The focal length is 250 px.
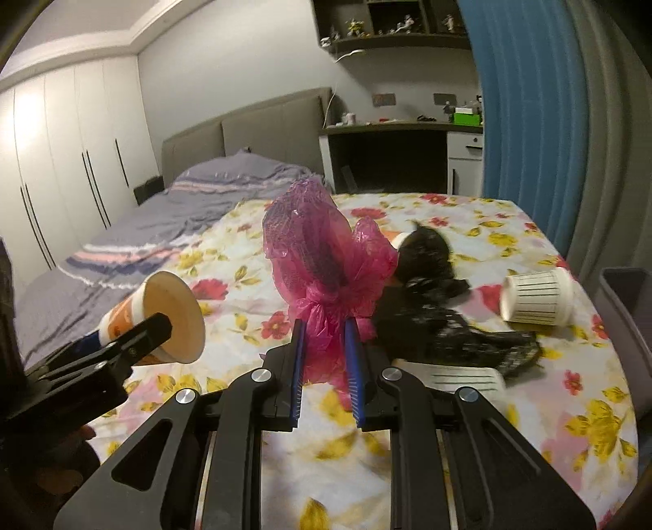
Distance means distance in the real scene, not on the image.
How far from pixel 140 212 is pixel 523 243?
2.22 metres

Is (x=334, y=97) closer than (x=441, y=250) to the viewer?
No

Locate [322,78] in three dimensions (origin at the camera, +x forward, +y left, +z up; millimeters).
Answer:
(1541, 12, 1439)

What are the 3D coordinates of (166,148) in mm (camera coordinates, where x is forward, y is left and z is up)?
(2003, 1609, 1208)

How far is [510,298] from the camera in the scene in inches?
8.63

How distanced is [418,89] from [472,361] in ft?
6.34

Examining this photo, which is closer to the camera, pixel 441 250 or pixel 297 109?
pixel 441 250

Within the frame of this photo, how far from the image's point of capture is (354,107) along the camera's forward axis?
5.333 ft

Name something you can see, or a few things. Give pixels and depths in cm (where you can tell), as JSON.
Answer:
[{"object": "flowered cloth", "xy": [509, 412]}, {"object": "black plastic bag", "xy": [444, 310], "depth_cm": 22.5}, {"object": "grey bin", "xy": [627, 318]}, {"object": "crumpled pink plastic bag", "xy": [326, 261], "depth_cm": 10.6}, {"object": "desk", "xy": [391, 151], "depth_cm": 144.9}]

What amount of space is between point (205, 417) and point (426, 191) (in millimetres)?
1630

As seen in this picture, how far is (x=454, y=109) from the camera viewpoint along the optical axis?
1332 mm

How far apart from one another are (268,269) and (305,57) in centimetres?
194.0

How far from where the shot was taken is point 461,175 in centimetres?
118.9

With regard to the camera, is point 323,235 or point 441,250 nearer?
point 323,235

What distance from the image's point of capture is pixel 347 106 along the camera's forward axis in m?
1.63

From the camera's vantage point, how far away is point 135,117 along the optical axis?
188.9cm

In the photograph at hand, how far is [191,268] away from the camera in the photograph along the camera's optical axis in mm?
454

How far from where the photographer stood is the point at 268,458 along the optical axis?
0.16 m
